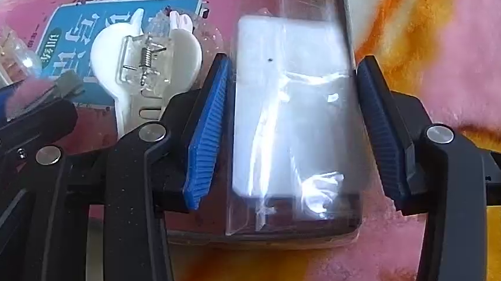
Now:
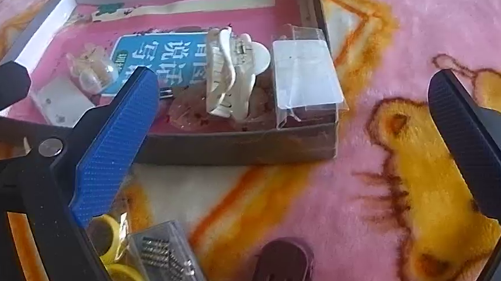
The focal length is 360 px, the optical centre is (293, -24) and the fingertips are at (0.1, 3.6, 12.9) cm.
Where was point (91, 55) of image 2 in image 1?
[4, 44]
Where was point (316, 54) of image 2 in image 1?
[315, 60]
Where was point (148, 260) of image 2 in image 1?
out of view
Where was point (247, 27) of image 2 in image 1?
out of view
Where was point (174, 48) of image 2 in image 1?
[117, 24]
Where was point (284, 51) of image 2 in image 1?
[259, 45]
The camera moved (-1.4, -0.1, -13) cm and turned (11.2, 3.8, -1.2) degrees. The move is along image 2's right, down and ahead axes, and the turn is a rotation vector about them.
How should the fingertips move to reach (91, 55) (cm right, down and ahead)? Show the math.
Match in image 1: (4, 44)
Lens distortion: too large to triangulate
Estimated depth ≈ 27.6 cm
Right of the camera ≈ -17.7 cm
Down from the camera ≈ 7.0 cm
From the fingertips = (right, down, depth) - fingertips = (-17.7, 7.0, 27.6) - (0.1, 3.6, 12.9) = (-17.8, 3.4, 14.7) cm
Is that point where the fingertips would close? no
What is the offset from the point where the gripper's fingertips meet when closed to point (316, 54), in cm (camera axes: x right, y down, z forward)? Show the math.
Match in image 1: (315, 60)
Lens distortion: small
Without the rotation = (315, 60) rotated by (-11.2, -3.8, 1.2) degrees = (289, 139)
Shift in y = 139 - 54 = 85 px
Pixels from centre = 139 - (-24) = 163 px
Depth = (focal length × move down - pixels from centre × move ahead) / shift = (360 × (-0.1) - 163 × (-13)) / 85 = (-36 - (-2119)) / 85 = 2083 / 85 = 24.5 cm
Right of the camera = (x - centre x) × depth / focal length = (316 - 293) × 24.5 / 360 = 1.6 cm
Down from the camera = (y - centre y) × depth / focal length = (54 - (-24)) × 24.5 / 360 = 5.3 cm
From the fingertips = (right, down, depth) - fingertips = (1.6, 5.3, 24.5) - (0.1, 3.6, 12.9) = (1.5, 1.7, 11.6) cm
Is that point where the fingertips would close? no
